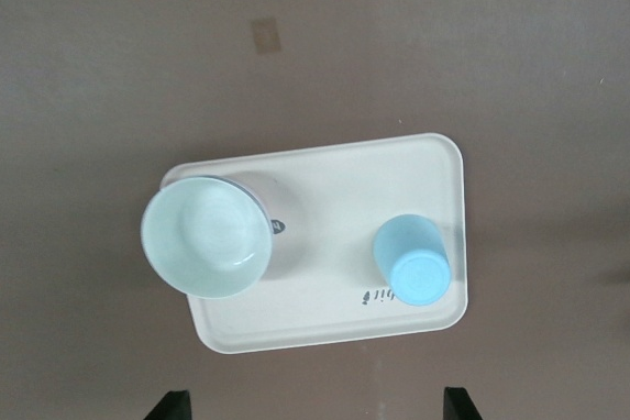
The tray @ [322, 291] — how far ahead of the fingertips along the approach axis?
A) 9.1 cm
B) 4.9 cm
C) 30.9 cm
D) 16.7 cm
C) 30.9 cm
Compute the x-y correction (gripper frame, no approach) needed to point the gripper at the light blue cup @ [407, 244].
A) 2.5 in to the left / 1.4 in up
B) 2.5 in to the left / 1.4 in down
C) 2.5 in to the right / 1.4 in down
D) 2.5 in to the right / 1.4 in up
D) 2.5 in to the right / 1.4 in up
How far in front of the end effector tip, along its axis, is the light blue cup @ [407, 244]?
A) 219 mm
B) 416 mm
A) 219 mm
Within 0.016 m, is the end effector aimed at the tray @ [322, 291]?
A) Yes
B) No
B) No
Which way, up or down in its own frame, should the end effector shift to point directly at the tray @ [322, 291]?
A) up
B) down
B) down
